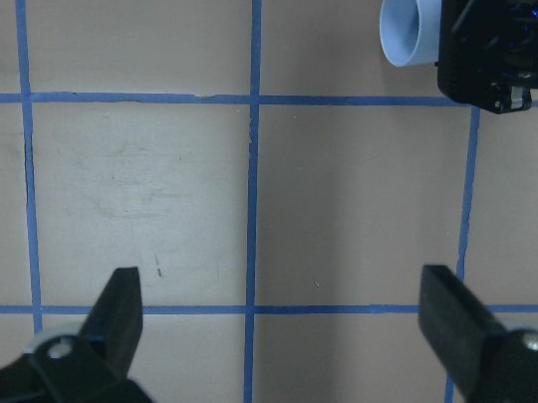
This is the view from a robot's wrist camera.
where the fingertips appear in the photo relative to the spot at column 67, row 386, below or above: above
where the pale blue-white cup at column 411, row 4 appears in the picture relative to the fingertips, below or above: above
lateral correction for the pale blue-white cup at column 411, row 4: 13.2 cm to the right
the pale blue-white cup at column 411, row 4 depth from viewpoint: 42.3 cm
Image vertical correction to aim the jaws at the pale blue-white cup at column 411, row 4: up
